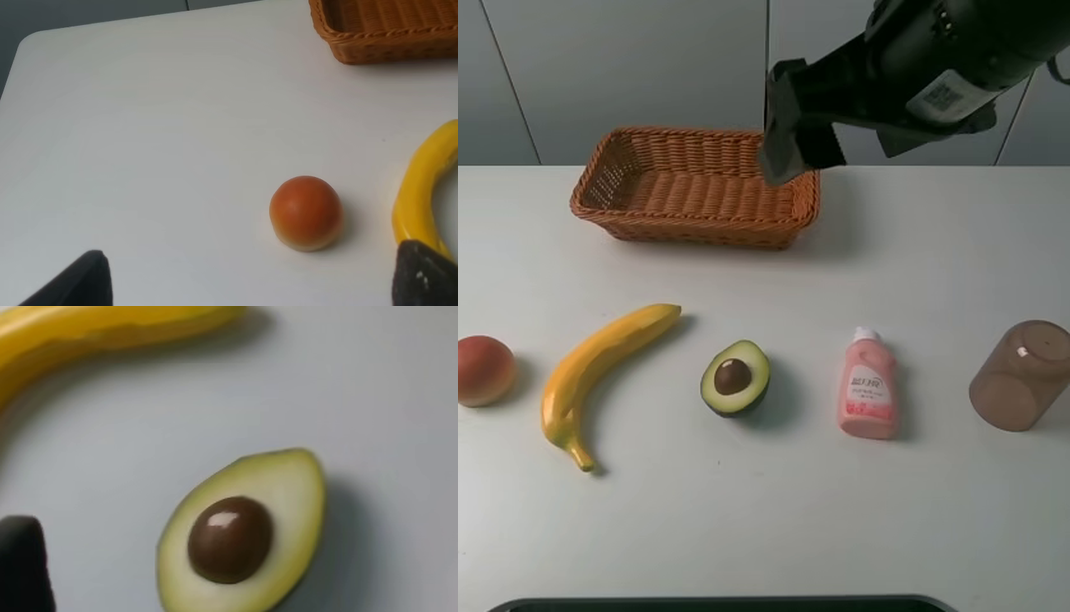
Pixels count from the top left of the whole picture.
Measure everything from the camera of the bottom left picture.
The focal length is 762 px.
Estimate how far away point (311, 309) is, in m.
0.389
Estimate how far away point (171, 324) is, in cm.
36.6
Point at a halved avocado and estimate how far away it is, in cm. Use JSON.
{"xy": [244, 540], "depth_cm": 32.0}
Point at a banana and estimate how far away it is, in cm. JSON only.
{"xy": [65, 337], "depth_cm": 35.7}
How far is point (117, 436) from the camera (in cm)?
38.4
